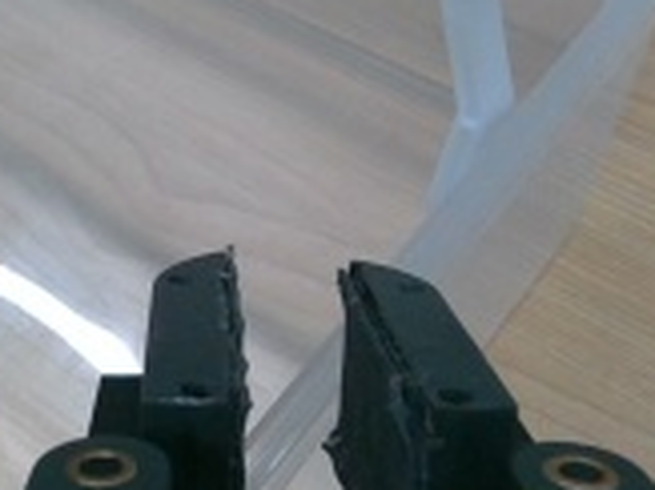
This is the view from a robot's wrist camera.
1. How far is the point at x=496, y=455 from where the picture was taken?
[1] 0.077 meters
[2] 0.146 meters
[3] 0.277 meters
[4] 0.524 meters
[1] 0.077 meters
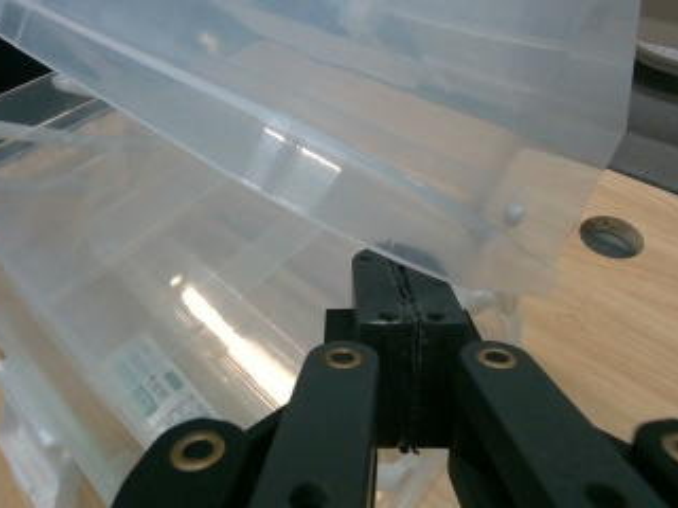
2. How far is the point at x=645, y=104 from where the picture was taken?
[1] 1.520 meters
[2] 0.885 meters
[1] 1.520 meters
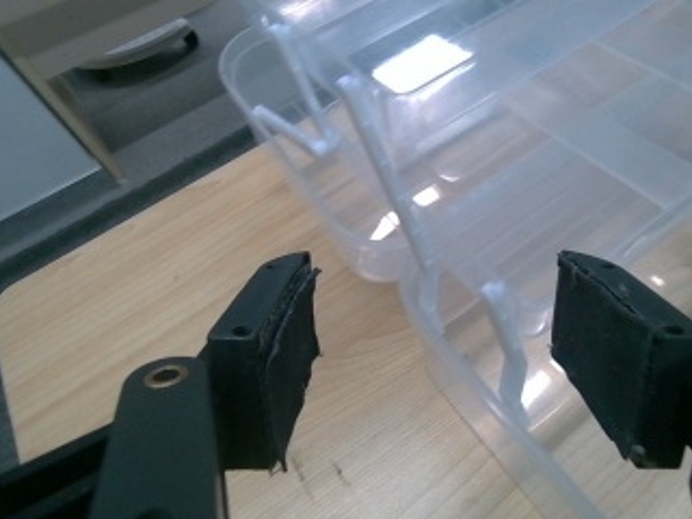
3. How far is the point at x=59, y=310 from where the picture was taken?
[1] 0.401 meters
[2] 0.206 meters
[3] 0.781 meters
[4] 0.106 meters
[1] 0.401 meters
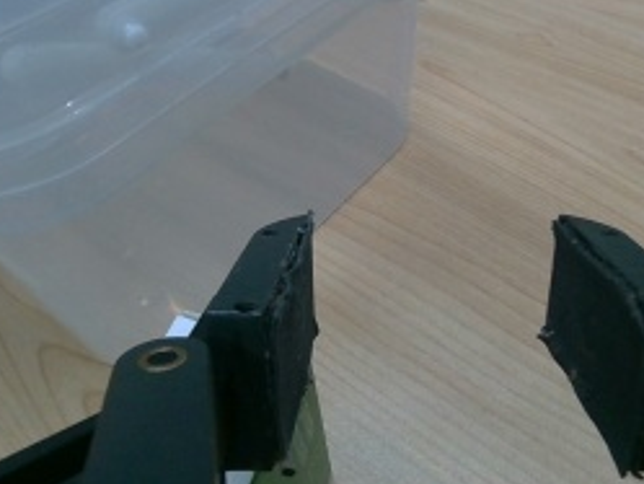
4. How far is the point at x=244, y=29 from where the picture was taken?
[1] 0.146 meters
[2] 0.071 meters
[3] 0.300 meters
[1] 0.146 meters
